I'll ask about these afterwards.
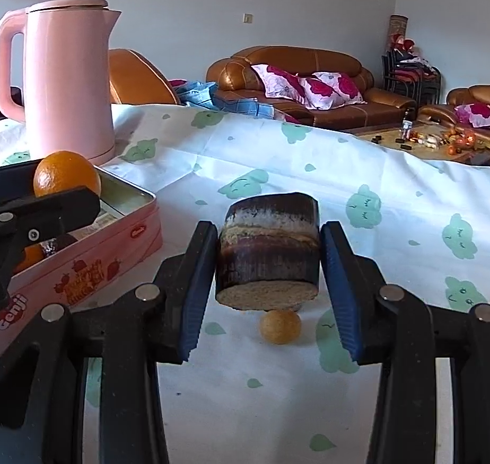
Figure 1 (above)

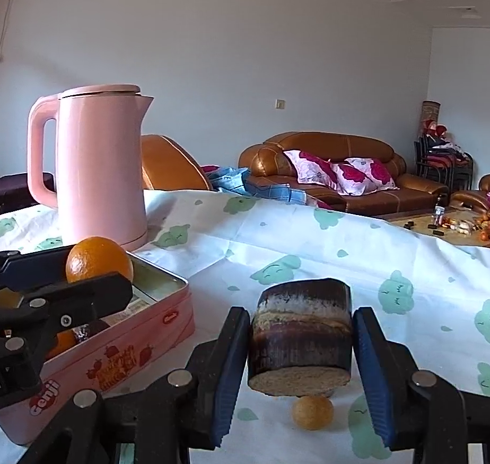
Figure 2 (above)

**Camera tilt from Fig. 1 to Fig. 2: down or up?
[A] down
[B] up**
[B]

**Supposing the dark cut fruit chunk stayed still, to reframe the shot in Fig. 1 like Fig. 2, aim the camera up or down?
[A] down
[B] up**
[B]

